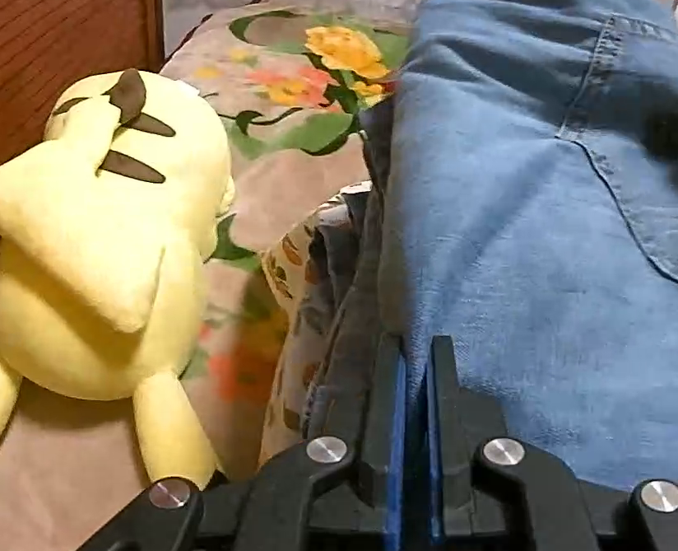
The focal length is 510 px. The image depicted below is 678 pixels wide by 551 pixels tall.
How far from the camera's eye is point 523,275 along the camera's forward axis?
0.420ft

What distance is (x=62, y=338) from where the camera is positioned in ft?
1.21

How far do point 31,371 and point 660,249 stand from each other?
1.530ft

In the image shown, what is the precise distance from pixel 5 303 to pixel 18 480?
0.535 ft

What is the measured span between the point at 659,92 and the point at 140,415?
1.410ft

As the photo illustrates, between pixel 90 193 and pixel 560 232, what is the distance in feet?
1.25

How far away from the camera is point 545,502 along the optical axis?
64 millimetres

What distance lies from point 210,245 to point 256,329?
0.383 ft

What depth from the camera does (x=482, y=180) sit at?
0.14m

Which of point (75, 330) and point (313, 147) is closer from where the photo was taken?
point (75, 330)

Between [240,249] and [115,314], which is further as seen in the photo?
[240,249]

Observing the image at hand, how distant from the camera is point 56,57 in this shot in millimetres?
627

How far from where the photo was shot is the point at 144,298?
385mm

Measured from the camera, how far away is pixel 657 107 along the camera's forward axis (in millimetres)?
158

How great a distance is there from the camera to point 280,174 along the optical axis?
27.04 inches

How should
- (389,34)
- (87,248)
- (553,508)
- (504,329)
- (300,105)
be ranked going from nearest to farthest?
1. (553,508)
2. (504,329)
3. (87,248)
4. (300,105)
5. (389,34)

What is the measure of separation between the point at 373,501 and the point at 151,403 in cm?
37.9

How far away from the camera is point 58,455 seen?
40.0cm

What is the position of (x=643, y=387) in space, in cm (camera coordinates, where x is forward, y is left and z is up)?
(11.7, -8.0, -3.2)

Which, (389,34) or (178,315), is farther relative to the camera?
(389,34)

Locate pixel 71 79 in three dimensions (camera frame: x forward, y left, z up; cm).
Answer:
(69.0, 44.0, 29.5)

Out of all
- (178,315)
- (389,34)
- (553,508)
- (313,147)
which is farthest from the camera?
(389,34)

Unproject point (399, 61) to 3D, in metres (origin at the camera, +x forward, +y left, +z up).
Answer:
(1.063, -0.127, 0.479)
